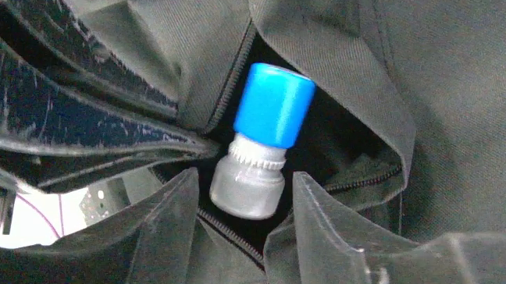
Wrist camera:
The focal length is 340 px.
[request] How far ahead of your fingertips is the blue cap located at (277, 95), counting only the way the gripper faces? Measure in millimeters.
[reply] Something like 21 mm.
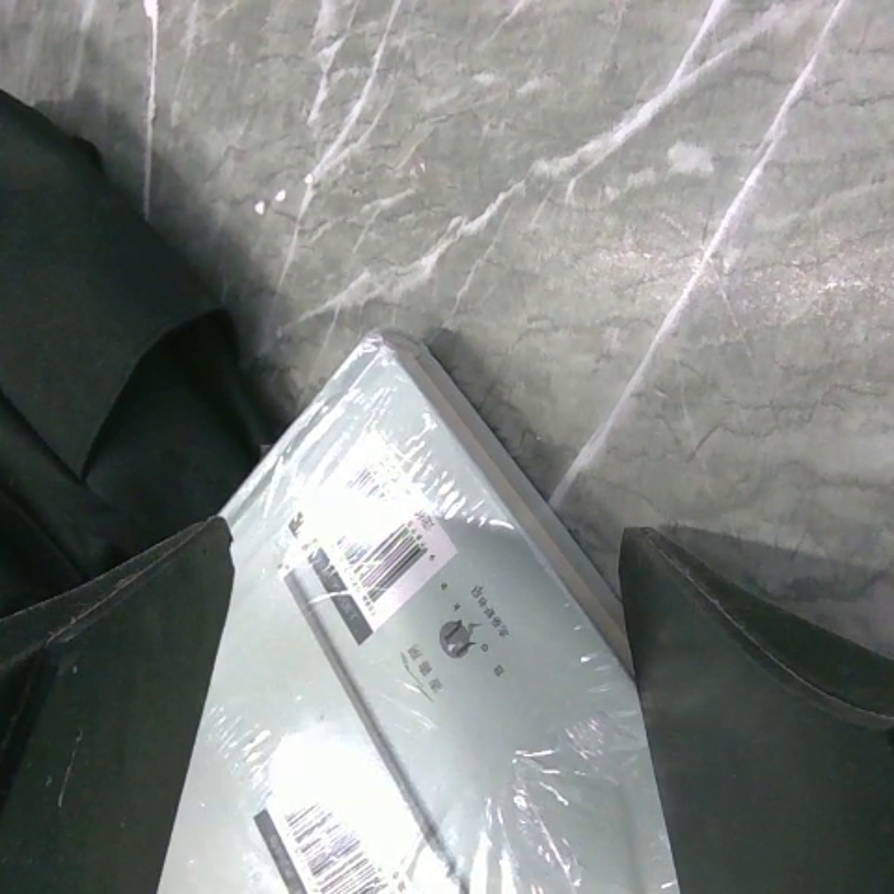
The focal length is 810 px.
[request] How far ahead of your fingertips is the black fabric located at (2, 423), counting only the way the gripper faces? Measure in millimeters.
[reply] Something like 64 mm.
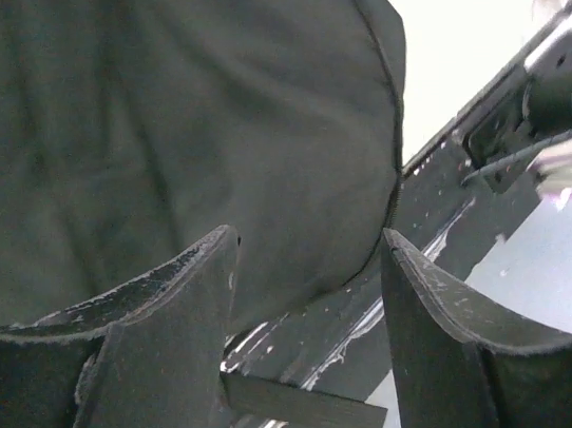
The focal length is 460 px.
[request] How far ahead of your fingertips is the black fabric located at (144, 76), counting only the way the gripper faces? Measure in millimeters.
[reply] Something like 130 mm.
